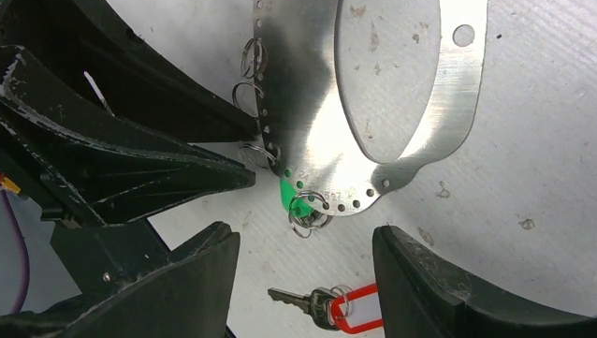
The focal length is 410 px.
Need depth of the surface at (404,3) from the camera. (Unit: centimetres) Number only. -> 18.4
Need depth of the surface at (470,177) from the camera. (Unit: centimetres) Number only. -> 17.9
Need depth of the surface at (592,5) from the camera. (Unit: centimetres) Number only. -> 14.6
Need depth of the surface at (336,96) from the camera. (Unit: centimetres) Number only. -> 21.0
Need depth of the surface at (406,117) from the camera. (Unit: centimetres) Number only. -> 19.1
Need depth of the surface at (29,242) from the camera. (Unit: centimetres) Number only. -> 44.2
Give me the direct distance from the surface at (404,3) to the surface at (336,96). (Unit: centimetres) Number only. -> 5.4
Give the depth of the surface at (24,198) relative to the camera. (Unit: centimetres) Number only. -> 42.8
